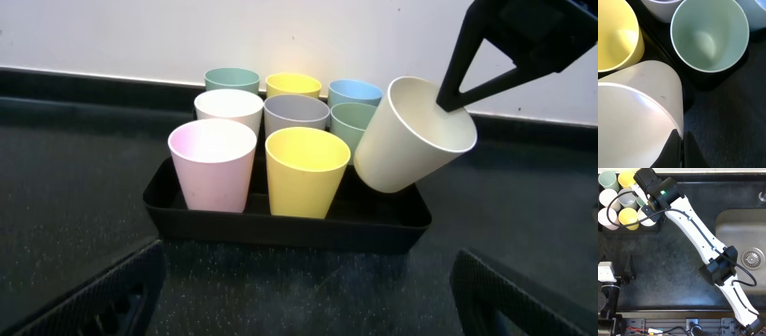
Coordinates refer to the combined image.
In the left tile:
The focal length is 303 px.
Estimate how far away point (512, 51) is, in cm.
18.2
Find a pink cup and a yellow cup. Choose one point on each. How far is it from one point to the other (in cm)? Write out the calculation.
Pink cup: at (213, 163), depth ≈ 23.9 cm
Yellow cup: at (306, 172), depth ≈ 24.5 cm
Difference across the image ≈ 7.4 cm
Depth difference = 24.5 - 23.9 = 0.6 cm
Distance = √(difference across the image² + depth difference²) = √(7.4² + 0.6²) = 7.4 cm
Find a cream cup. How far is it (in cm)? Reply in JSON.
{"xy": [411, 135], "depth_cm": 22.0}
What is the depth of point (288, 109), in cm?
37.1
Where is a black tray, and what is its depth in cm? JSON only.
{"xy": [280, 228], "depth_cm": 27.1}
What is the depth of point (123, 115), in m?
0.48
